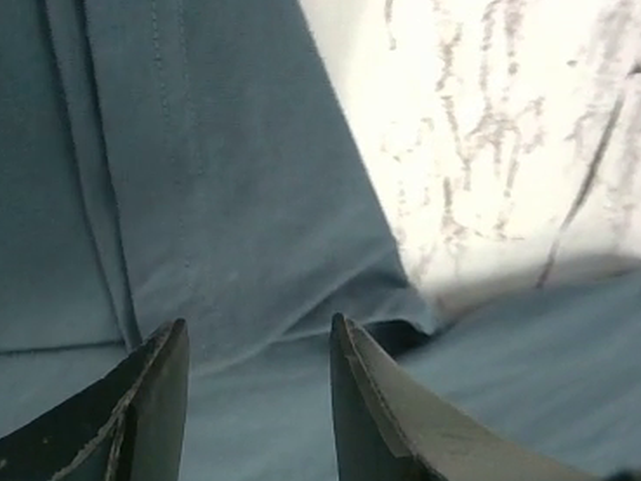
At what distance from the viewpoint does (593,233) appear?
0.910 feet

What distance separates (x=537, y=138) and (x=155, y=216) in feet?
0.44

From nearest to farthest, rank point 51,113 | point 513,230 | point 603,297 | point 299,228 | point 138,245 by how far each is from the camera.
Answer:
point 51,113 < point 138,245 < point 299,228 < point 513,230 < point 603,297

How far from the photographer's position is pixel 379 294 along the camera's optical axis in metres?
0.22

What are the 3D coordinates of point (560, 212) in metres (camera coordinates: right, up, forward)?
(0.088, 0.010, 0.258)

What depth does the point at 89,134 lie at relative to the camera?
144 millimetres

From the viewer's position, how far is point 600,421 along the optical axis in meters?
0.35

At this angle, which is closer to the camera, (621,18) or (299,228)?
(299,228)

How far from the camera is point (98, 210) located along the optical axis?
0.15 meters

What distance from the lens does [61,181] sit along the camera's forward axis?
0.475ft

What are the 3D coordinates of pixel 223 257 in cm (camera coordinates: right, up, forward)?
(-2.6, -0.5, 17.7)

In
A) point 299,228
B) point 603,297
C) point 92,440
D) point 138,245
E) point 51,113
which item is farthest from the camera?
point 603,297

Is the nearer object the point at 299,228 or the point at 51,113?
the point at 51,113

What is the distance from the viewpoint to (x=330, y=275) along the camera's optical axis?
202 millimetres

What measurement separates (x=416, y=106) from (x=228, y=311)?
0.08 metres

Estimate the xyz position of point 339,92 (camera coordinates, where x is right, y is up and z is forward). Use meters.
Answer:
(0.005, 0.038, 0.178)

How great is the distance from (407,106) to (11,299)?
11.6cm

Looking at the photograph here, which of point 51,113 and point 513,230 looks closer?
point 51,113

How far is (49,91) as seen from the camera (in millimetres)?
136

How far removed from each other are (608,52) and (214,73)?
0.15m

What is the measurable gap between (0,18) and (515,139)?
0.16m

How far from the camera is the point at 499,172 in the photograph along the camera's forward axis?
0.23m
